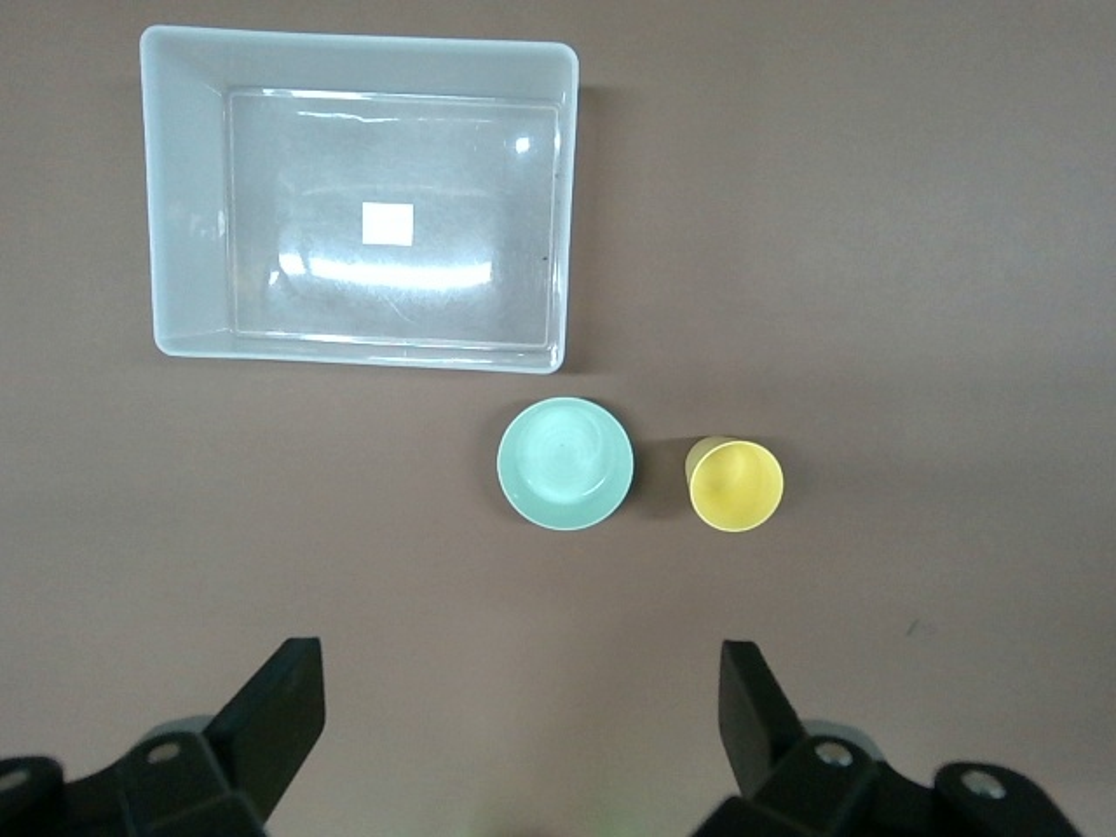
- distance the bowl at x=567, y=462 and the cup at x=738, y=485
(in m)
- I'd say 0.157 m.
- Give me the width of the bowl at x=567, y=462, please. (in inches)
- I'd estimate 5.0 in.
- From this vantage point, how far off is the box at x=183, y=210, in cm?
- Roughly 54.7 cm.
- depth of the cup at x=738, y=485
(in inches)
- 23.1 in from the camera.
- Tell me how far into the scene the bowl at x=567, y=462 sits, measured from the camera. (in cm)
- It's 63.8 cm away.
